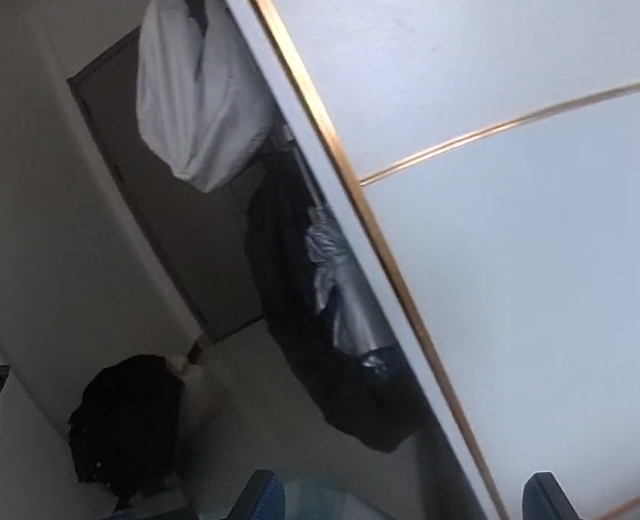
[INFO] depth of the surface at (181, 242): 2.68 metres
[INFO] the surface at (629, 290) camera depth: 0.38 metres
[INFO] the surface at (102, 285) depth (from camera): 2.13 metres
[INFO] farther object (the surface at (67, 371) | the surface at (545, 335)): The surface at (67, 371)
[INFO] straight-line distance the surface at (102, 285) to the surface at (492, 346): 2.16 metres
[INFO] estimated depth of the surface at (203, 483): 1.36 metres
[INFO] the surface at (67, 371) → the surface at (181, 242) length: 1.23 metres
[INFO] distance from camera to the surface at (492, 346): 0.40 metres
